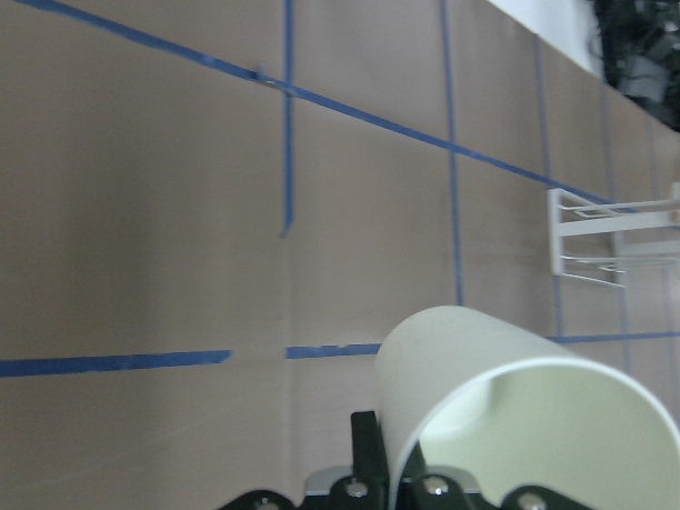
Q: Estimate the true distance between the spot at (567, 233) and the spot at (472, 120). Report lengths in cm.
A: 23.5
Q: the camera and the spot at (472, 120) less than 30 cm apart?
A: Nope.
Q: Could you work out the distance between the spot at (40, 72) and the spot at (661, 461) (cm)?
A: 39.2
